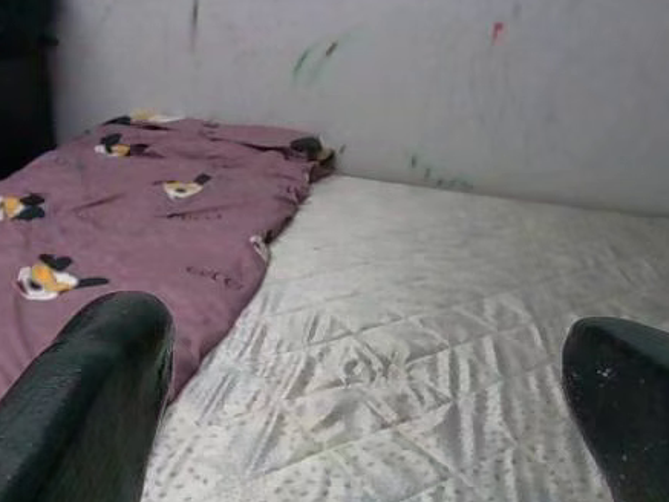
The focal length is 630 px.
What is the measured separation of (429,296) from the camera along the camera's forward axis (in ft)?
3.347

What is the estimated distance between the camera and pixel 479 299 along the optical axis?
1032 millimetres

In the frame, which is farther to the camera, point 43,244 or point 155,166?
point 155,166

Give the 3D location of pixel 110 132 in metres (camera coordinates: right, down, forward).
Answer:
(-0.545, -0.288, 1.548)

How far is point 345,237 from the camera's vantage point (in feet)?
4.024

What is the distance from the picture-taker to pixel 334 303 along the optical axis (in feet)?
3.168

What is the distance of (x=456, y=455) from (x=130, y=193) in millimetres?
868

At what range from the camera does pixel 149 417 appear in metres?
0.093

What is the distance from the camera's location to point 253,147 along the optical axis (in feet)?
4.987

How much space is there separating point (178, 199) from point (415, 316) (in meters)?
0.558

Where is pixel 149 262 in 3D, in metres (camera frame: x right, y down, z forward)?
(-0.292, 0.018, 0.990)

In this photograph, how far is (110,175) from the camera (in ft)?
4.404

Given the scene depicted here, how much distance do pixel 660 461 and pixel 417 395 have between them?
2.330 ft

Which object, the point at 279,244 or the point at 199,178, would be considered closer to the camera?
the point at 279,244

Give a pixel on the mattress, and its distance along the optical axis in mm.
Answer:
(449, 384), 793 mm

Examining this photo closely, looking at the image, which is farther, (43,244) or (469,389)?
(43,244)

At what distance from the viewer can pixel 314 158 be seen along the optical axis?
59.65 inches

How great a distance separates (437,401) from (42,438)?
730mm
